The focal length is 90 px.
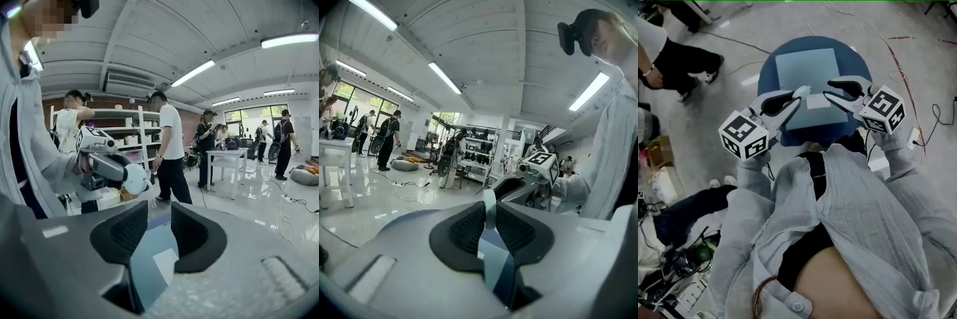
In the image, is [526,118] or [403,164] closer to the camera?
[403,164]

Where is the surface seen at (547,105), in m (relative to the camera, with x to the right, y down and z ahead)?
(2.103, -1.674, 2.184)

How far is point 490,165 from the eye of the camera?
312.2 centimetres

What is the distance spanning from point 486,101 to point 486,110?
501 millimetres

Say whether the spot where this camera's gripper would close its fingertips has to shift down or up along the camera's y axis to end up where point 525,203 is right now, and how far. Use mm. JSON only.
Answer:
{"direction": "down", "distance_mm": 42}

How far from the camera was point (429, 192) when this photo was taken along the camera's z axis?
1780 mm

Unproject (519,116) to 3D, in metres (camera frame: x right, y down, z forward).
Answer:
(1.544, -1.627, 3.149)

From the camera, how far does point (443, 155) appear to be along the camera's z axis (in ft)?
6.75

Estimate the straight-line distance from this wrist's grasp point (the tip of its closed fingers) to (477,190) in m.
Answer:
2.52

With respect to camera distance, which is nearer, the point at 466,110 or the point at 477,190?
the point at 477,190

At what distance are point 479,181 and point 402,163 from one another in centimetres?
251.8

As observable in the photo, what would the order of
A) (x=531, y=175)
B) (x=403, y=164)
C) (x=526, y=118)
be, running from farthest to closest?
(x=526, y=118) → (x=403, y=164) → (x=531, y=175)

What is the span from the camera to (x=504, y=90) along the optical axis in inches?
88.46

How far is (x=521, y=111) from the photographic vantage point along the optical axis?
3120 mm

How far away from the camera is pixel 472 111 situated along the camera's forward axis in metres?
3.91

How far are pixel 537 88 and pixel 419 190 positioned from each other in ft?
11.87

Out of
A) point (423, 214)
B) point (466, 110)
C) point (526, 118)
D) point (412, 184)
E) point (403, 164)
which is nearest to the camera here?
point (423, 214)

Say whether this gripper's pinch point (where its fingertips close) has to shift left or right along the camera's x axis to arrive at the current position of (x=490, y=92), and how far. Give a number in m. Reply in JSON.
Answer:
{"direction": "right", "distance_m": 0.315}

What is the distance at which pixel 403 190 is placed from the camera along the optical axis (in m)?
1.54

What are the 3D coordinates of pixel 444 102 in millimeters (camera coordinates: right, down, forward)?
(-1592, -2547, 3821)

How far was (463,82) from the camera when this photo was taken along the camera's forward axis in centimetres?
222.0

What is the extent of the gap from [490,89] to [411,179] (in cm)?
323.3

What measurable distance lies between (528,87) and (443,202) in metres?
3.25

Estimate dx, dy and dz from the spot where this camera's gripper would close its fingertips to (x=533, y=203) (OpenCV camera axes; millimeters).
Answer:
(118, 64, 94)

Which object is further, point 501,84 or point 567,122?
point 567,122

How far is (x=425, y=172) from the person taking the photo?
2.84 meters

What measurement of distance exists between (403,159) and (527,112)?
4.53 meters
